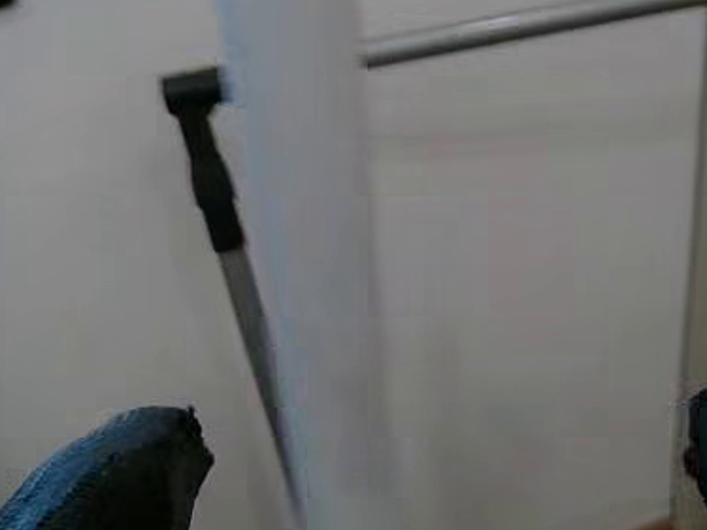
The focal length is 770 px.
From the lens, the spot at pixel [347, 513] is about 7 inches away.
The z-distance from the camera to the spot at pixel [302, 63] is 5 inches.
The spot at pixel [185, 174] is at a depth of 24 inches.
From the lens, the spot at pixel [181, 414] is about 4 inches away.
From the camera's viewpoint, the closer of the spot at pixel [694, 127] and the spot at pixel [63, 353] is the spot at pixel [63, 353].
